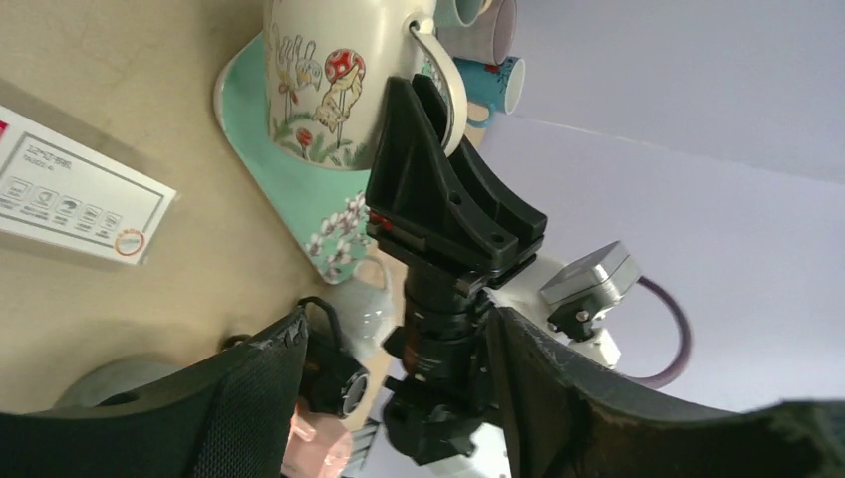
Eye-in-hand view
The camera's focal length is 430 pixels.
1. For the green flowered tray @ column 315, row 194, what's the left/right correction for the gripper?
Something like 0.115 m left.
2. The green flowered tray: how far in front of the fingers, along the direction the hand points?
Estimated 0.269 m.
